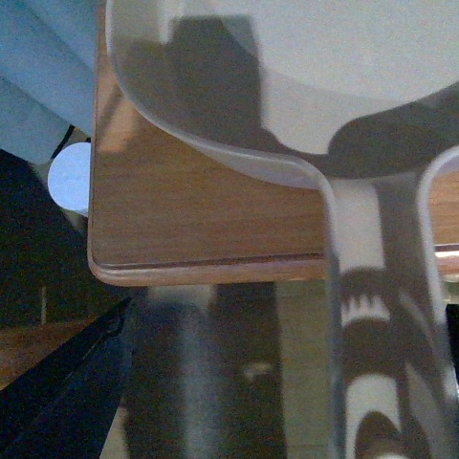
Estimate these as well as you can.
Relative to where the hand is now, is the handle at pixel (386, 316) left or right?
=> right
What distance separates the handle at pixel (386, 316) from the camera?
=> 3.7 in
